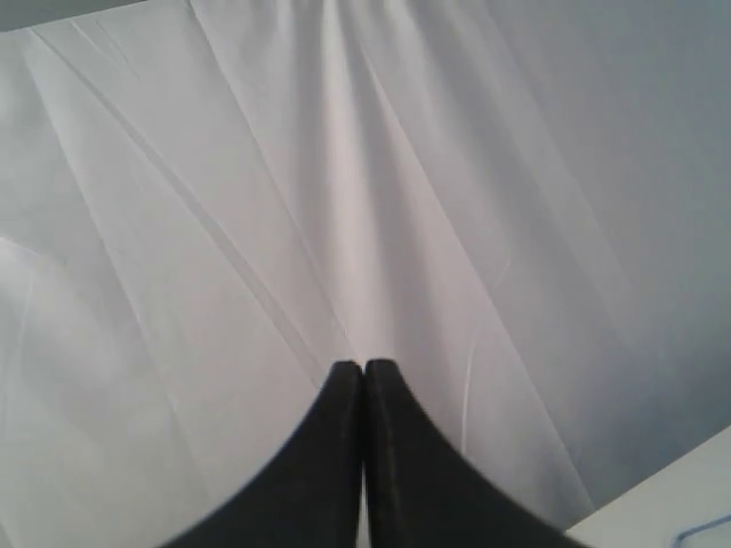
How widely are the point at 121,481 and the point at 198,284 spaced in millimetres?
277

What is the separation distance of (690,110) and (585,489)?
2.162ft

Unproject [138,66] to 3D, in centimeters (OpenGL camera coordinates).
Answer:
(-33.9, 27.7, -85.5)

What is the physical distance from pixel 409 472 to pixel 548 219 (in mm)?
898

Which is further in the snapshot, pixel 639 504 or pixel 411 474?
pixel 639 504

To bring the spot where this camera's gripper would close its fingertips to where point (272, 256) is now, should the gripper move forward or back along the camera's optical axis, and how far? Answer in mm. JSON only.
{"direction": "forward", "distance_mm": 721}

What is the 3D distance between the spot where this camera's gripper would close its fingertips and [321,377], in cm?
72.7

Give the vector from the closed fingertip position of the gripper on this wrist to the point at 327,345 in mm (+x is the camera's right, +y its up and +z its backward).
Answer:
(-54, -109, -715)

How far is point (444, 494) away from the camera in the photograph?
2.72 inches

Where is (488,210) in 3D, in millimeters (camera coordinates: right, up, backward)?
(201, 64, -908)

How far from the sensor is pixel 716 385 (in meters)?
0.92

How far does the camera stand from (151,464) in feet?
2.51

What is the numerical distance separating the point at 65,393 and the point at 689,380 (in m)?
0.93

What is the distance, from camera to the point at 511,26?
37.84 inches

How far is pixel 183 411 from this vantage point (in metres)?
0.78

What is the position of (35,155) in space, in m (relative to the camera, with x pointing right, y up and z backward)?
(-0.462, 0.133, -0.801)

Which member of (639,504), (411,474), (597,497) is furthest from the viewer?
(597,497)

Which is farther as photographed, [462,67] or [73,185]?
[462,67]

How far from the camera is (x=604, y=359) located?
0.90 meters

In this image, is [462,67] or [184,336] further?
[462,67]

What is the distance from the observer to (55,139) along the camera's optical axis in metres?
0.81

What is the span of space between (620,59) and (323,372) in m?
0.73

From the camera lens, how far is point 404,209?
0.88m

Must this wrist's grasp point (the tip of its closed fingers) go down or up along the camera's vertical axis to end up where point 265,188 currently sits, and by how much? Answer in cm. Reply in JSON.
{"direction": "up", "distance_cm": 12.6}

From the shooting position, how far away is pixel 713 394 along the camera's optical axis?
3.014 ft

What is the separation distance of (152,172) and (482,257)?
0.52 metres

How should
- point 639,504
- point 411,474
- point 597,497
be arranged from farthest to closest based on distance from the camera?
point 597,497 → point 639,504 → point 411,474
